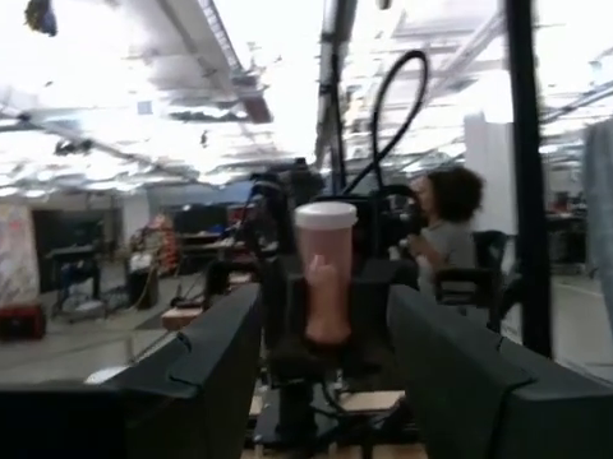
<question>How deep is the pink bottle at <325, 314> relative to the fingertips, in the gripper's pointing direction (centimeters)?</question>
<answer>12.5</answer>
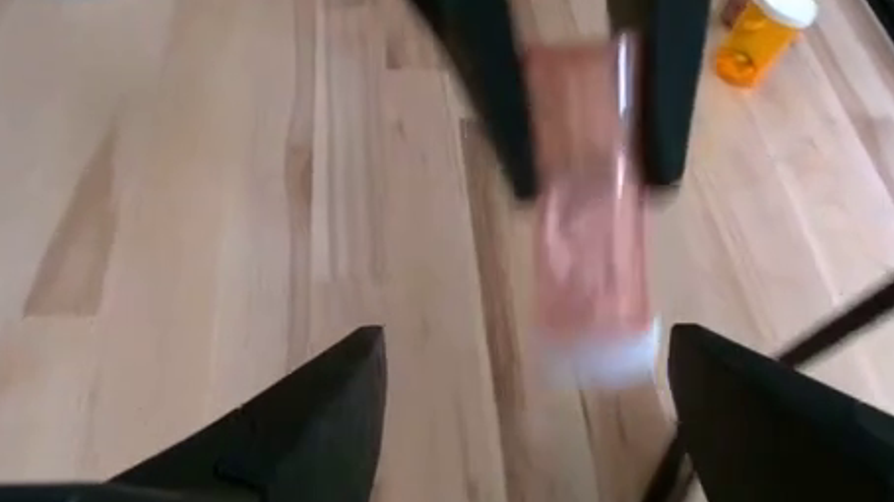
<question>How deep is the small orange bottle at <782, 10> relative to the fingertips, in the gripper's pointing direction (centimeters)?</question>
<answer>35.5</answer>
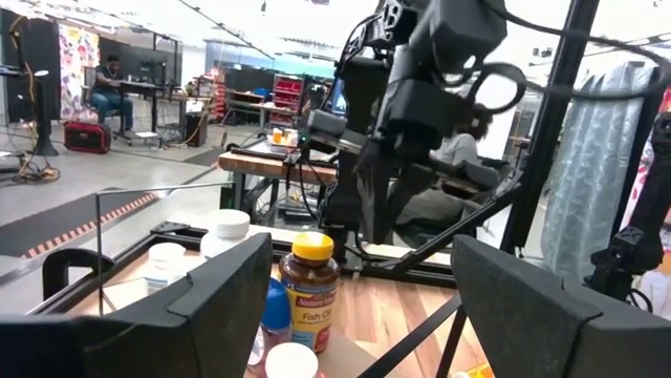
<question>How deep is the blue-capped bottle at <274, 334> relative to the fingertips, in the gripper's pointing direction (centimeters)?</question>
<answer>19.0</answer>
